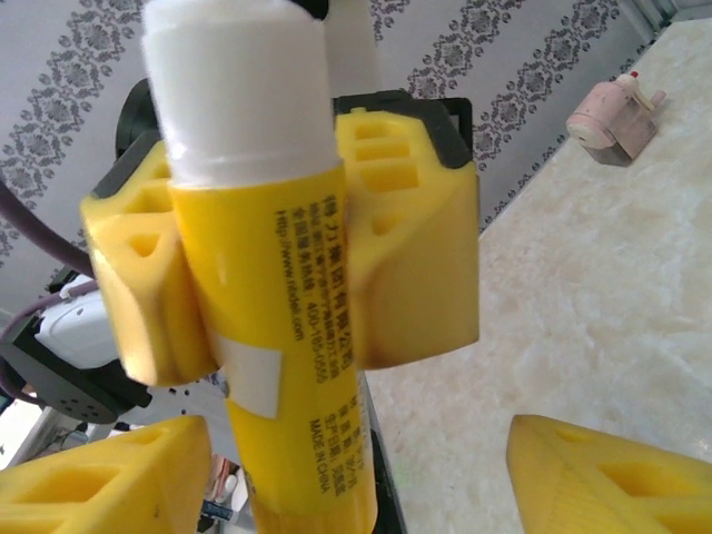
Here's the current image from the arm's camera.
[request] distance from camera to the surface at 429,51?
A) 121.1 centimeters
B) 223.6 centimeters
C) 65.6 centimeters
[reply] C) 65.6 centimeters
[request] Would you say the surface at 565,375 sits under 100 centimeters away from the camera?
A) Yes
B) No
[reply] A) Yes
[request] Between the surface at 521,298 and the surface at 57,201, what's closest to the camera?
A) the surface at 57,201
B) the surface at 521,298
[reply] B) the surface at 521,298
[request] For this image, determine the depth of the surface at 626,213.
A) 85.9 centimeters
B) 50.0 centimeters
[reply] B) 50.0 centimeters
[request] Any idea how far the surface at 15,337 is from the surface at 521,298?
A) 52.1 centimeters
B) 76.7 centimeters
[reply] A) 52.1 centimeters
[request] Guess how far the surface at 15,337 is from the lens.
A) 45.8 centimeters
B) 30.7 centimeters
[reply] B) 30.7 centimeters
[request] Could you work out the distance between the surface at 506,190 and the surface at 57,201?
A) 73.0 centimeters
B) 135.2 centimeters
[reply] A) 73.0 centimeters
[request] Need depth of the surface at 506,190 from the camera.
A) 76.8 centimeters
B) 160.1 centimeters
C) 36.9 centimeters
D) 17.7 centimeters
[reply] A) 76.8 centimeters
